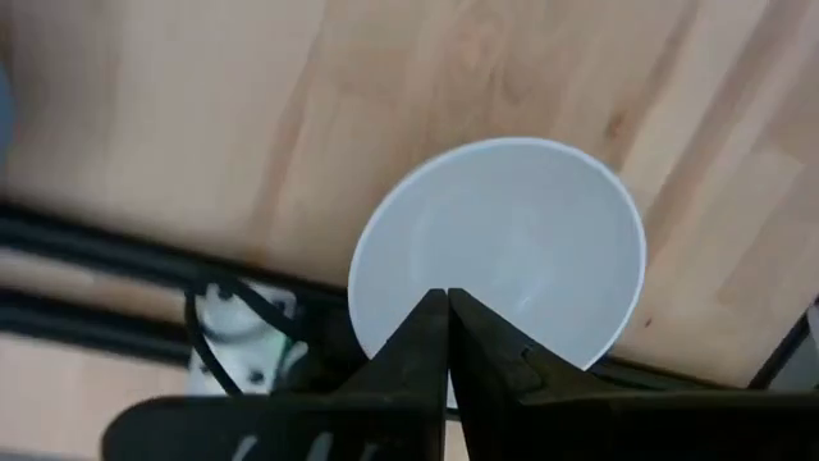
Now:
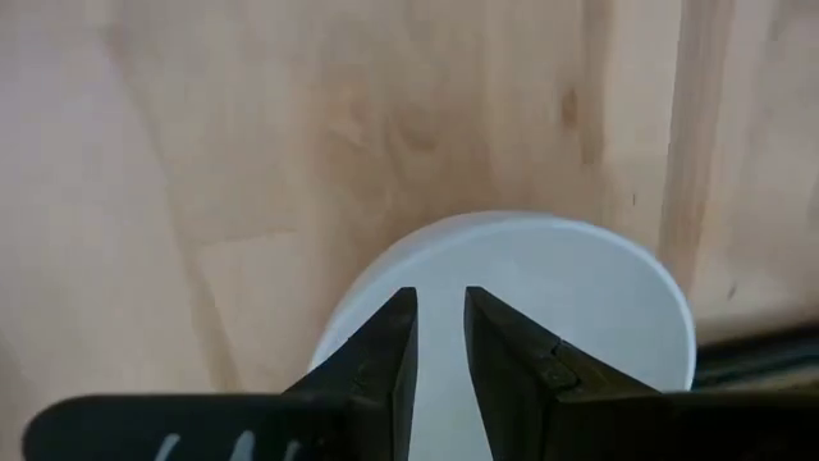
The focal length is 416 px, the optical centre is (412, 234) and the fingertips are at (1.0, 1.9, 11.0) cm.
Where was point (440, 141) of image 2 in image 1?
[525, 101]
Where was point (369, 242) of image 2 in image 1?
[436, 142]
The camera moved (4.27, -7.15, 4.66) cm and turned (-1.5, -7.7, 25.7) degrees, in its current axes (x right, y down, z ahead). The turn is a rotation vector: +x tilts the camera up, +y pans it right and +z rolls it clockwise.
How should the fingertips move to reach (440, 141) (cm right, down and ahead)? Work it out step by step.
In image 1: (525, 101)
Lens distortion: small
Corrected for the turn = (525, 101) rotated by (1.5, 7.7, -25.7) degrees = (511, 34)
Parallax in y = 34 - 141 = -107 px
Pixels from centre = 34 - 234 = -200 px
Depth = (focal length * move down - pixels from centre * move ahead) / parallax = (416 * (-7.15) - (-200) * 4.66) / (-107) = (-2974.4 - (-932)) / (-107) = -2042.4 / (-107) = 19.1 cm
Right of the camera = (x - centre x) * depth / focal length = (440 - 412) * 19.1 / 416 = 1.3 cm
Down from the camera = (y - centre y) * depth / focal length = (141 - 234) * 19.1 / 416 = -4.3 cm
Offset = (right, down, depth) - fingertips = (1.3, -4.3, 19.1) - (1.0, 1.9, 11.0) = (0.3, -6.2, 8.1) cm
Between the fingers? no
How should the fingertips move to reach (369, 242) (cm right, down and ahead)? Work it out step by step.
In image 1: (436, 142)
Lens distortion: small
Corrected for the turn = (436, 142) rotated by (1.5, 7.7, -25.7) degrees = (446, 116)
Parallax in y = 116 - 242 = -126 px
Pixels from centre = 116 - 234 = -118 px
Depth = (focal length * move down - pixels from centre * move ahead) / parallax = (416 * (-7.15) - (-118) * 4.66) / (-126) = (-2974.4 - (-549.88)) / (-126) = -2424.52 / (-126) = 19.2 cm
Right of the camera = (x - centre x) * depth / focal length = (369 - 412) * 19.2 / 416 = -2.0 cm
Down from the camera = (y - centre y) * depth / focal length = (242 - 234) * 19.2 / 416 = 0.4 cm
Offset = (right, down, depth) - fingertips = (-2.0, 0.4, 19.2) - (1.0, 1.9, 11.0) = (-3.0, -1.5, 8.2) cm
Between the fingers? no
